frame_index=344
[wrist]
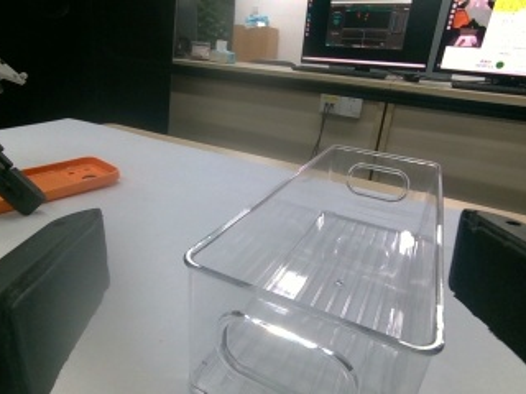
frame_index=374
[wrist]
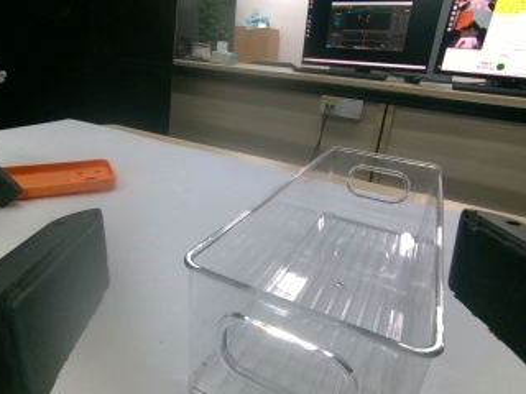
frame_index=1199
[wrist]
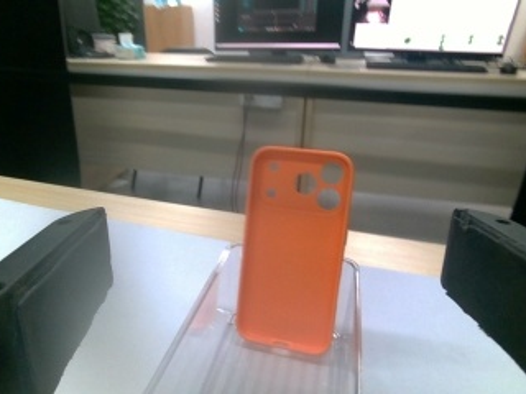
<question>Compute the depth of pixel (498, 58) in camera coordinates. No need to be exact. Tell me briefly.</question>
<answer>Estimated at 1454 mm.</answer>
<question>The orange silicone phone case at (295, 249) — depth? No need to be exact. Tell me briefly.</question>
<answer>Looks like 273 mm.</answer>
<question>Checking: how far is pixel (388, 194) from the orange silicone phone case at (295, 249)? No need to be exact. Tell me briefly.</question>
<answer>~1340 mm</answer>
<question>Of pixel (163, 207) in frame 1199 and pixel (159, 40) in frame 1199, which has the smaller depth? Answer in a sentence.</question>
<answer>It looks like pixel (163, 207) in frame 1199 is nearer.</answer>
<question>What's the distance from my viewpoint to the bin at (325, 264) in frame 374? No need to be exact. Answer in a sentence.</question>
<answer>It's roughly 292 mm from the lens.</answer>
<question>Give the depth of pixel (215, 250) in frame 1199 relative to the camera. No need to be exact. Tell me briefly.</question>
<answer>Depth: 398 mm.</answer>
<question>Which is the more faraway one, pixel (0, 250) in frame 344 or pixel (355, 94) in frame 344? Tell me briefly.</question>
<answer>Pixel (355, 94) in frame 344.</answer>
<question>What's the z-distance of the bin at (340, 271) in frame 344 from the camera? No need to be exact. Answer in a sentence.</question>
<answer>The camera is 284 mm from the bin at (340, 271) in frame 344.</answer>
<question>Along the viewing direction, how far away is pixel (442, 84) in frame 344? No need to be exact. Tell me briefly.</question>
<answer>Estimated at 1522 mm.</answer>
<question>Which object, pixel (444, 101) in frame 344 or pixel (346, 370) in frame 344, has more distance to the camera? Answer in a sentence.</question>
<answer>Pixel (444, 101) in frame 344 is deeper.</answer>
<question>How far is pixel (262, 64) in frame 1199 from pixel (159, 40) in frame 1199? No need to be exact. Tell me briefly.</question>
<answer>Roughly 2173 mm.</answer>
